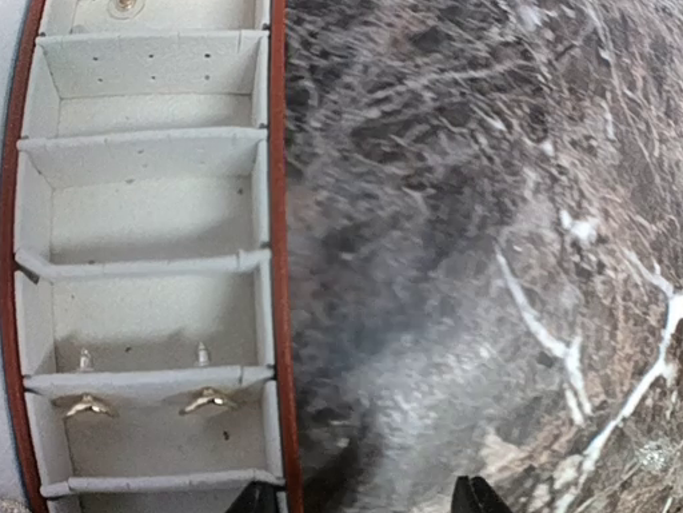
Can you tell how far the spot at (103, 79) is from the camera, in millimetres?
91
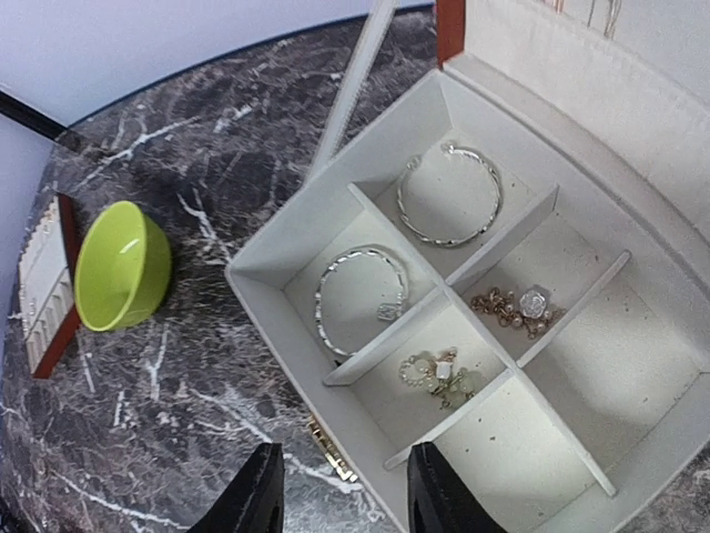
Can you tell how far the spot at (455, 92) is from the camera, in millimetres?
188
